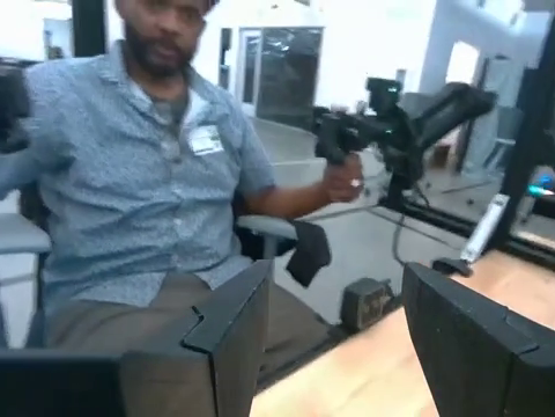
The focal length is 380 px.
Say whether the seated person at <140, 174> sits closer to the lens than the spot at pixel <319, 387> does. no
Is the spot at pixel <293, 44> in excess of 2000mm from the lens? yes
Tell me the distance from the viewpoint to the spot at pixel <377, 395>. 340mm
